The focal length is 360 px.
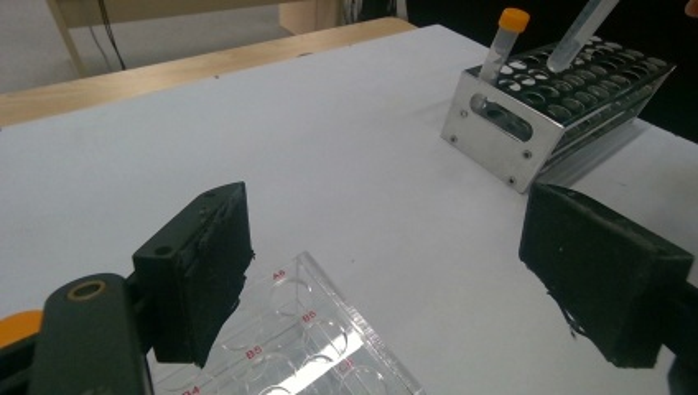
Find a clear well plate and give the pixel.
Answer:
[303,346]

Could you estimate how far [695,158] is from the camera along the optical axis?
394 mm

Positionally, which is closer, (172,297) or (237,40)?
(172,297)

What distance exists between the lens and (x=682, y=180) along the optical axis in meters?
0.363

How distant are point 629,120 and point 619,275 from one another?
0.458m

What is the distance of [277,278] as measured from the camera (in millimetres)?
157

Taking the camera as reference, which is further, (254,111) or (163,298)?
(254,111)

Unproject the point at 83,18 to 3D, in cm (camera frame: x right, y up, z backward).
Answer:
(-90.1, 60.8, -120.3)

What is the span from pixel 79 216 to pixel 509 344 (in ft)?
0.999

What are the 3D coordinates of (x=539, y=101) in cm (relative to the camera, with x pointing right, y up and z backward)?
(15.9, 8.1, -29.7)

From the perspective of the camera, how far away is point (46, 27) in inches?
76.21

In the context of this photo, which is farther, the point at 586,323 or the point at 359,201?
the point at 359,201

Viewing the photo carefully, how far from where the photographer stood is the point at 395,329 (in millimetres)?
221

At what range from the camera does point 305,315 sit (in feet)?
0.483

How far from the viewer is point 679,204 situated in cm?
33.4

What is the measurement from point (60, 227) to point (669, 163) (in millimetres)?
564

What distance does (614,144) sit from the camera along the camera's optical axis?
1.306 ft

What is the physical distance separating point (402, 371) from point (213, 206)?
0.318ft
